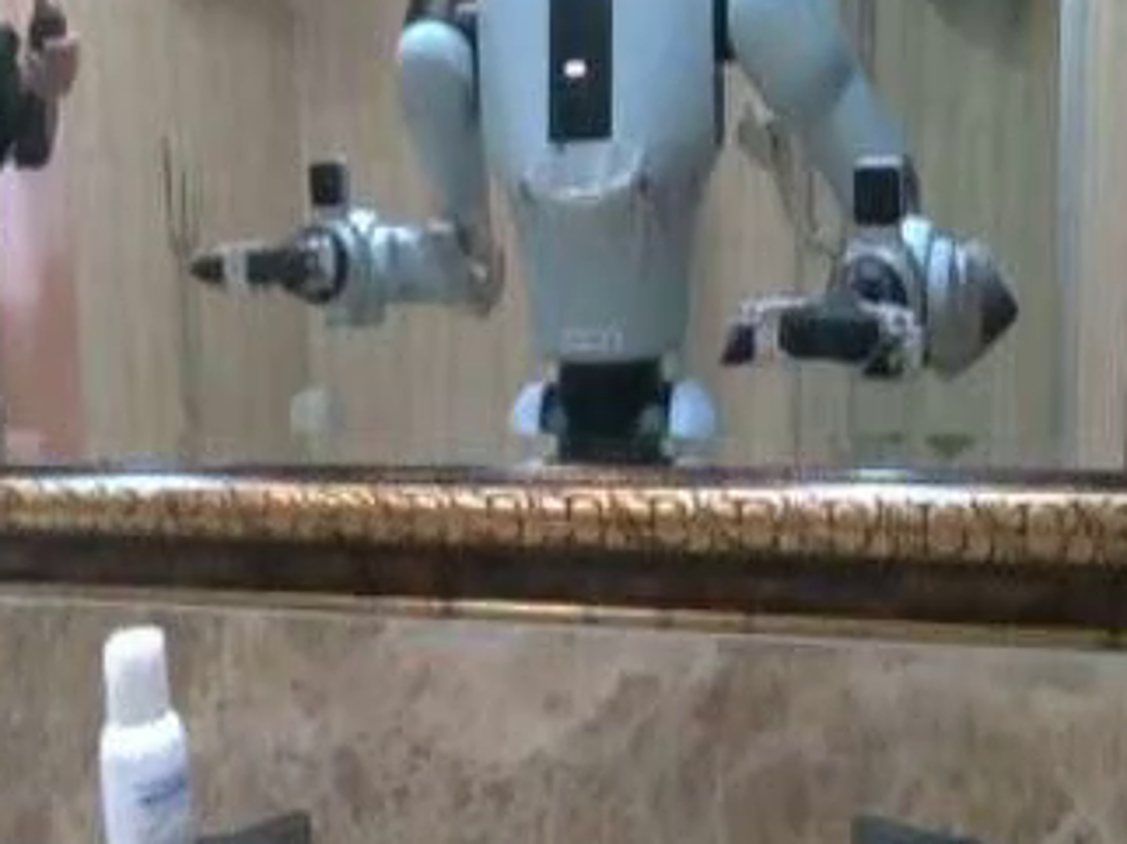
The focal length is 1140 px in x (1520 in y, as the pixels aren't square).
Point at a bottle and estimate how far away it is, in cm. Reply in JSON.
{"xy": [148, 765], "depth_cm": 50.0}
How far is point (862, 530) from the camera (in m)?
0.486
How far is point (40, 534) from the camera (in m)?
0.616
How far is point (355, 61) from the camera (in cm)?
273.1
